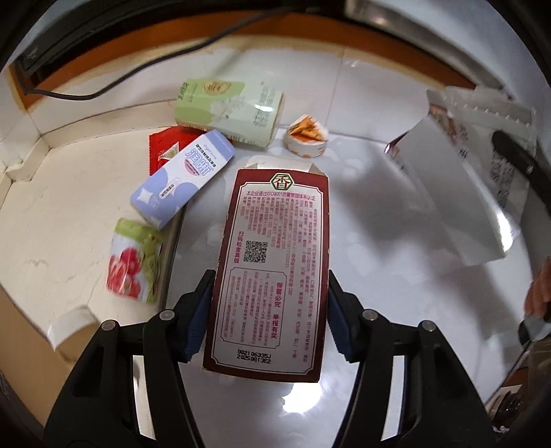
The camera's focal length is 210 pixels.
<question>how far away is the point at (266,175) from the camera in this shot
Answer in inches. Reply in plain English.</question>
<answer>From the viewpoint of this photo, the point at (266,175) is 4.8 inches away.</answer>
<question>How do the point at (298,296) and the point at (311,61) compare, which is closer to the camera? Reply in plain English.</question>
<answer>In this photo, of the point at (298,296) and the point at (311,61), the one closer to the camera is the point at (298,296).</answer>
<question>Seen from the camera, which is farther off, the point at (271,103) or the point at (334,388)? Reply in plain English.</question>
<answer>Checking the point at (271,103) against the point at (334,388), the farther from the camera turns out to be the point at (271,103).</answer>
